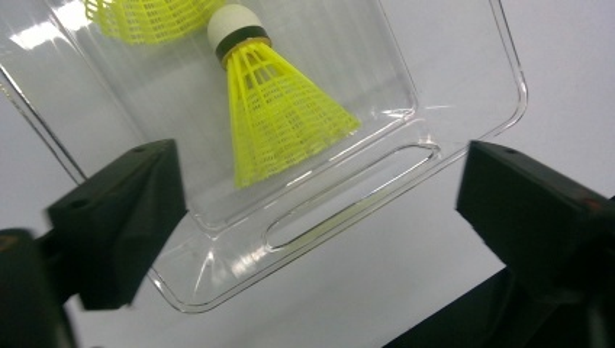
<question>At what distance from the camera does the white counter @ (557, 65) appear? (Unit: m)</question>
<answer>about 0.215 m</answer>
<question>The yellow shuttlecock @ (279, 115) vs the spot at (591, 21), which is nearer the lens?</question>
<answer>the yellow shuttlecock @ (279, 115)</answer>
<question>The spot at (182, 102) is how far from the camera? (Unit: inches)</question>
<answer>about 6.6 in</answer>
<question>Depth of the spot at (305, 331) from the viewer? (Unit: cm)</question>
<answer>about 21.3 cm</answer>
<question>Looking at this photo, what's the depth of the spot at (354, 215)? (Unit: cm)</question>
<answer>about 20.3 cm</answer>
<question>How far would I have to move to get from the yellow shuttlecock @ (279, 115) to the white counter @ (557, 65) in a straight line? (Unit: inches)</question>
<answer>about 8.1 in</answer>
